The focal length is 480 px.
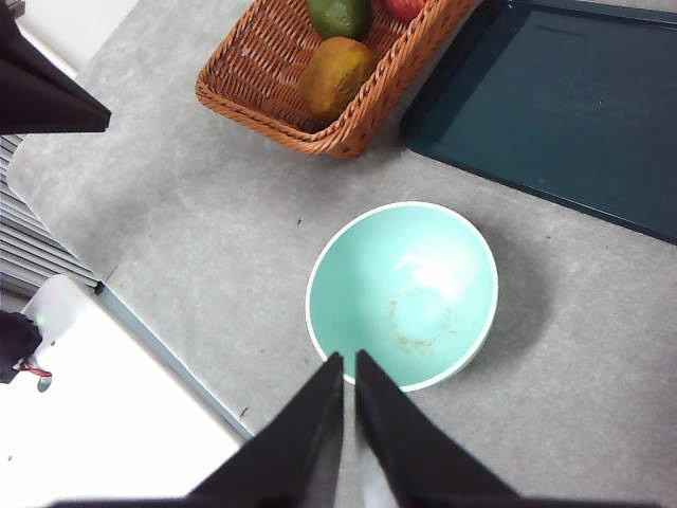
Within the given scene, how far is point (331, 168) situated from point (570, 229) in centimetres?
20.1

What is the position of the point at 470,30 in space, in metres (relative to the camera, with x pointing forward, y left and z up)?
(0.412, -0.106, 0.191)

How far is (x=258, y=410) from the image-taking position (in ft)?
1.15

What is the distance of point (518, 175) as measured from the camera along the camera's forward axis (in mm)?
338

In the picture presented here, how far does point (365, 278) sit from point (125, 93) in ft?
1.51

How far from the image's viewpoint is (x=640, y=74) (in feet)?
1.10

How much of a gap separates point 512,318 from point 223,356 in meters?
0.22

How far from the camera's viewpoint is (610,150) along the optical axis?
321 millimetres

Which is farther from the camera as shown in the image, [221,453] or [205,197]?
[205,197]

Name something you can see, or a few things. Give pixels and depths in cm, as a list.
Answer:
- green fruit (339, 16): 42.1 cm
- yellowish fruit (335, 75): 38.5 cm

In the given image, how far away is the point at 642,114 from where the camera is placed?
0.32 m

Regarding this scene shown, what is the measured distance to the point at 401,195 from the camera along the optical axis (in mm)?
379

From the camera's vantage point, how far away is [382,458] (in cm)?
8.1

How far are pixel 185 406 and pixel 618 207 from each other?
343 mm

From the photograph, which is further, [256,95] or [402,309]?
[256,95]

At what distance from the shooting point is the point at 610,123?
0.33 m

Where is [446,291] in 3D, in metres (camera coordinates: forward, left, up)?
(0.332, -0.070, -0.027)

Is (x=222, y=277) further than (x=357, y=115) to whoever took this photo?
Yes
